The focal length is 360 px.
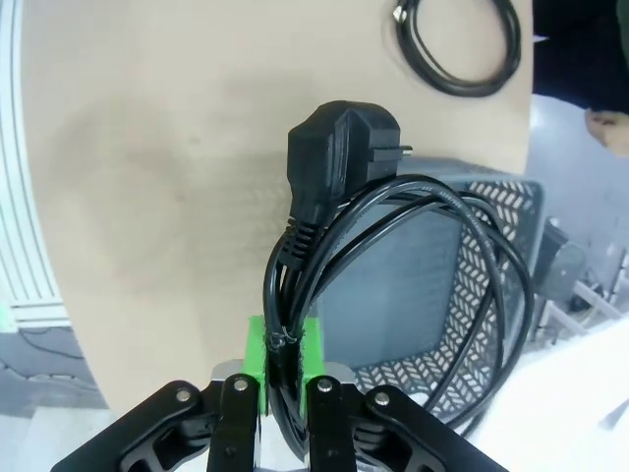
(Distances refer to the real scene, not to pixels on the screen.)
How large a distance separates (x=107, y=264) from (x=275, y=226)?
192 mm

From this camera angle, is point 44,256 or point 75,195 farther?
point 44,256

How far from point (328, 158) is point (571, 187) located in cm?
200.3

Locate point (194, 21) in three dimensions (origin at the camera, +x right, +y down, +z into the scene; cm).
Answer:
(-11.2, -20.6, 27.4)

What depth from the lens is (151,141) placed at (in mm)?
310

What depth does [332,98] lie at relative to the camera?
0.332 metres

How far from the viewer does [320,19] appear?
11.72 inches

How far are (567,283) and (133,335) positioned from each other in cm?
155.9

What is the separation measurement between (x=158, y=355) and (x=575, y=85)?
88.4 cm

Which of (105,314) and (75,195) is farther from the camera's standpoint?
(105,314)

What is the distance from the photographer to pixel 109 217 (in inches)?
12.89

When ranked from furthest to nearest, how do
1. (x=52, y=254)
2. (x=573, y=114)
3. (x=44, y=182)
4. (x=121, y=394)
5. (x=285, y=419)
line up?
(x=573, y=114), (x=121, y=394), (x=52, y=254), (x=44, y=182), (x=285, y=419)

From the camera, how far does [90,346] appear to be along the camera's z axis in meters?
0.378

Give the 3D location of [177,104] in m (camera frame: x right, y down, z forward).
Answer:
(-0.129, -0.131, 0.302)

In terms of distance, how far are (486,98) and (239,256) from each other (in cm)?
33.8

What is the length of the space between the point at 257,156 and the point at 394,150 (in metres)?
0.244

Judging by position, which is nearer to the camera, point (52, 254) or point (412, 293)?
point (52, 254)

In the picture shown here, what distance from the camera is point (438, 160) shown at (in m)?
0.357

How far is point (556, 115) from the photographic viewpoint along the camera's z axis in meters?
1.373

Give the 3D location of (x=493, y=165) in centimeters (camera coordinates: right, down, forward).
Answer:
(22.4, -9.7, 40.1)

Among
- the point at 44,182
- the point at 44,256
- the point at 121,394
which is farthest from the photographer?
the point at 44,256

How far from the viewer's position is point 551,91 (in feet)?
2.125

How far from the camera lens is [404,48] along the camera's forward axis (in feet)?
1.044
